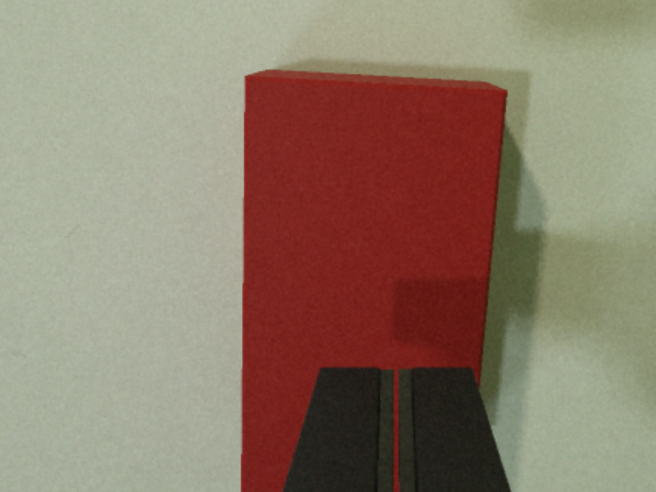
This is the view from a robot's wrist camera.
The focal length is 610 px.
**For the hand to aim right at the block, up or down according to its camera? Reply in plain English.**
It's up.

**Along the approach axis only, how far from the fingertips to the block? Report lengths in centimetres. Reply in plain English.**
Something like 3.1 cm.

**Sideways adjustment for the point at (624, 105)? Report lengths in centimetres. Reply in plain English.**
Probably 5.3 cm right.

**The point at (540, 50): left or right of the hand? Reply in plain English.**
It's right for the point at (540, 50).

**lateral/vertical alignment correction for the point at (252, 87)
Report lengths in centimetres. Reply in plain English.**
Move 2.7 cm left and 4.2 cm up to align with the point at (252, 87).

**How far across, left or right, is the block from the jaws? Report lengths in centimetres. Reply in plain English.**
Close to 0.7 cm left.

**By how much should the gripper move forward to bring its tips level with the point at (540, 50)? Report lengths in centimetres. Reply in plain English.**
Close to 6.2 cm.

